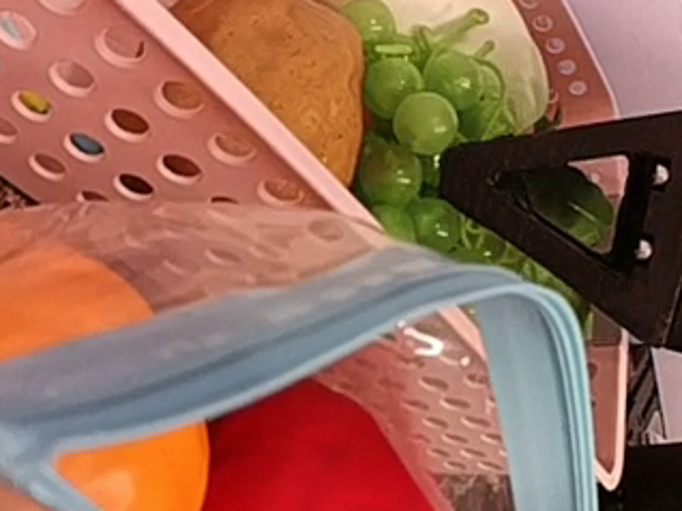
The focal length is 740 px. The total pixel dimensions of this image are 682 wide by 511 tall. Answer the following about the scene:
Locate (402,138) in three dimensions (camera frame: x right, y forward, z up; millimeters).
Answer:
(18, 214, 34)

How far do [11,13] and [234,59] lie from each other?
0.07 m

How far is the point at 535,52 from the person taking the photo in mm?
272

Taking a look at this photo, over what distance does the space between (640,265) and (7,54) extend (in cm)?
16.9

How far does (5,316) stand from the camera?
8.3 cm

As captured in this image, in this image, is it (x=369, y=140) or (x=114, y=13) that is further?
(x=369, y=140)

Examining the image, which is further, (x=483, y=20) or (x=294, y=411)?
(x=483, y=20)

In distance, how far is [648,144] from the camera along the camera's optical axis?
7.63 inches

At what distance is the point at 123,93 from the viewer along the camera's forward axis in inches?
5.10

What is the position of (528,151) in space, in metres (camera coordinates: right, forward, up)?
(0.055, 0.214, 0.032)

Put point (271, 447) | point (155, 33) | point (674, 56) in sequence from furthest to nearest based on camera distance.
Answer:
point (674, 56) → point (271, 447) → point (155, 33)

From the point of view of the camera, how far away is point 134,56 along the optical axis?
0.12m

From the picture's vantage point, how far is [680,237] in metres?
0.19

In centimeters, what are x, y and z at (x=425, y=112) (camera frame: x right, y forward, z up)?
(2.4, 21.0, 4.1)

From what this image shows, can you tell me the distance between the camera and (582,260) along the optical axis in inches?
8.12

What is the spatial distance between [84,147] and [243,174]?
0.119 ft

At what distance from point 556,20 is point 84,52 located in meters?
0.26

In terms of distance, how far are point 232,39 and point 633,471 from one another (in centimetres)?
42.5

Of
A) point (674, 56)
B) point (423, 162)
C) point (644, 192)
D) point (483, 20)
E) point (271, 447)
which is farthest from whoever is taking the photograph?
point (674, 56)

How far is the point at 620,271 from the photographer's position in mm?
203

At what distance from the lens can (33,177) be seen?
0.16 metres

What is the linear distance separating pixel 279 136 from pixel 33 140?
0.06 meters

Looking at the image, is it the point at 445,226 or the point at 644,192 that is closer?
the point at 644,192
